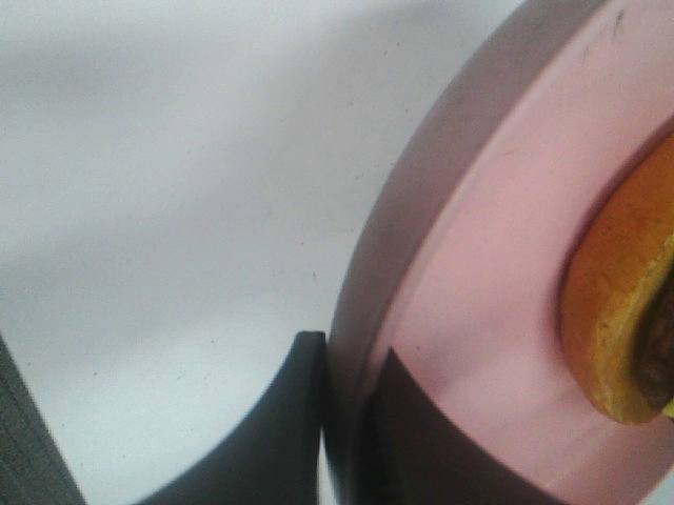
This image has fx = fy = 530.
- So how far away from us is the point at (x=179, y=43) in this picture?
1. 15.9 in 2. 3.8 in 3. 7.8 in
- 3
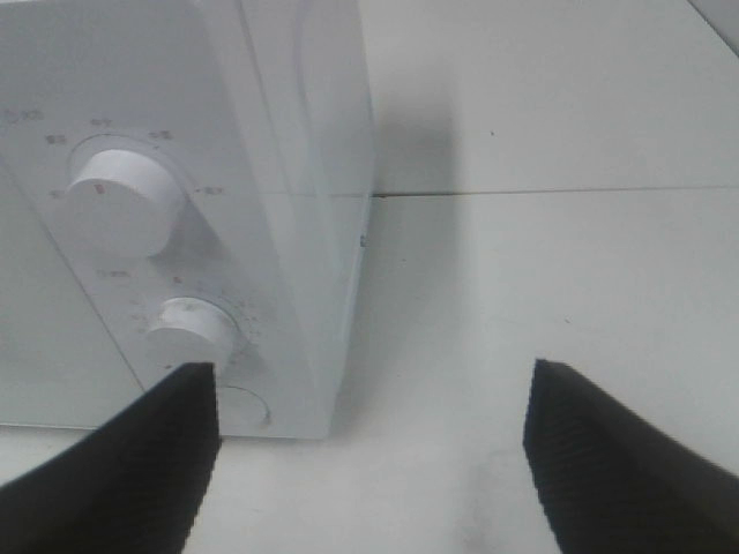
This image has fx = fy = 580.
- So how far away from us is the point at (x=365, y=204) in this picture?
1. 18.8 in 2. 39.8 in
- 1
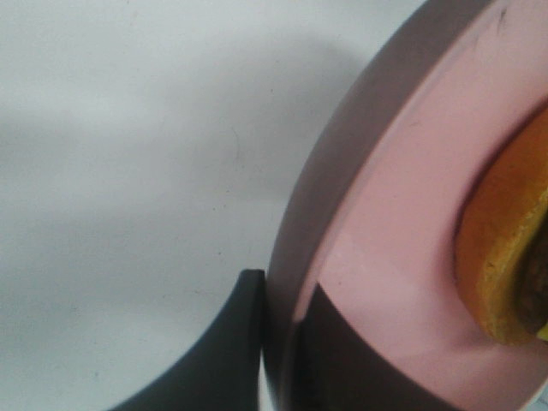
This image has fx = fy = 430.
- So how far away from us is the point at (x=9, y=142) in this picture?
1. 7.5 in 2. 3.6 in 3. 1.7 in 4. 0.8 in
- 1
